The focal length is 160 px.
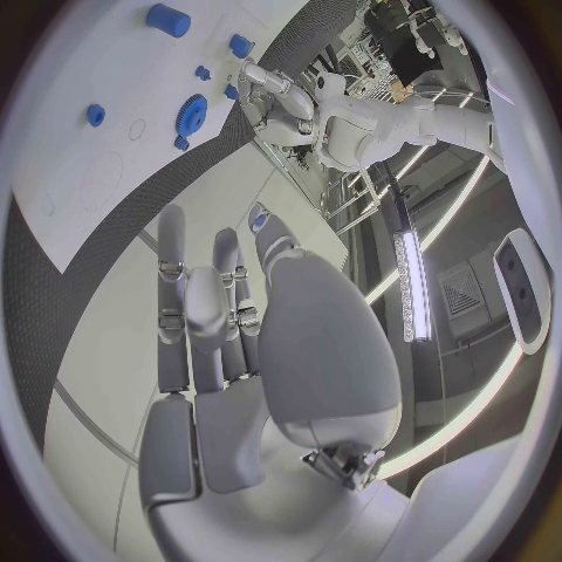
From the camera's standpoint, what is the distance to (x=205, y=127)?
0.252 metres

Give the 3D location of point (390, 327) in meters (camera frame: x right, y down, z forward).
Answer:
(1.716, 0.546, 1.985)

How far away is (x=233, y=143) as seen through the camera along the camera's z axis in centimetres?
49.9

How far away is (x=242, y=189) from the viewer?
127.4cm

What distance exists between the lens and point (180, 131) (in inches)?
7.05

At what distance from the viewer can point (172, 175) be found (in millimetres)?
283

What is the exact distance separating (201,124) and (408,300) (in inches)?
30.08

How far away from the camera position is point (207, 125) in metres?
0.257

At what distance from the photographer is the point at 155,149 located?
166mm

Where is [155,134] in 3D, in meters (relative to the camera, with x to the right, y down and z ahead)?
(-0.166, -0.163, 0.143)

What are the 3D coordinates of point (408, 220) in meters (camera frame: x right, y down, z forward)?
(0.584, -0.217, 0.540)

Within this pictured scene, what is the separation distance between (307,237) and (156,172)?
129.3cm

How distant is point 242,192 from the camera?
50.40 inches

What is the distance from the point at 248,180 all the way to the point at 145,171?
4.077ft

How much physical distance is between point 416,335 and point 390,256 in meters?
2.356

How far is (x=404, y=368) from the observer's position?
161.1 cm

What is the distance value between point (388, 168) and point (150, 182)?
0.869 metres
